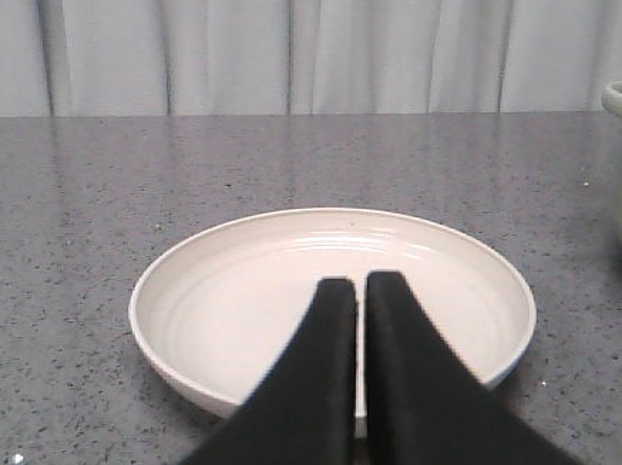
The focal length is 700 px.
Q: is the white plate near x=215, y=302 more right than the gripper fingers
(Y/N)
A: N
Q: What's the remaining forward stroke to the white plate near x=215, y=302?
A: About 22.0 cm
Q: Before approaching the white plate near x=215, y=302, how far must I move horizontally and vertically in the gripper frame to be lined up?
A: 7.1 cm left, then 14.5 cm down
